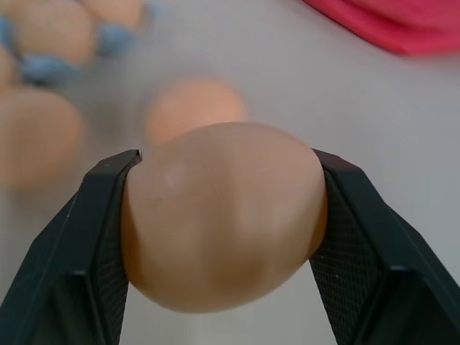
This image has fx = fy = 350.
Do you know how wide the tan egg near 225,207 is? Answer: I'd estimate 4.3 centimetres.
